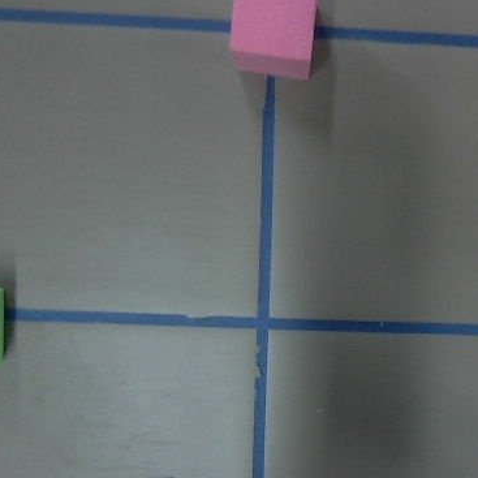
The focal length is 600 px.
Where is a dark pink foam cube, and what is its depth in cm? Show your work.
Location: (275, 1)
Edges: (232, 17), (314, 26)
Apparent span = √((314 − 232)² + (26 − 17)²) = 82 px
Actual span ≈ 5.9 cm
Distance = focal length × actual span / apparent span = 600 × 5.9 / 82 = 43.2 cm
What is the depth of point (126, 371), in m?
0.51
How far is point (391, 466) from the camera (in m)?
0.53
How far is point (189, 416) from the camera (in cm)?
51.5
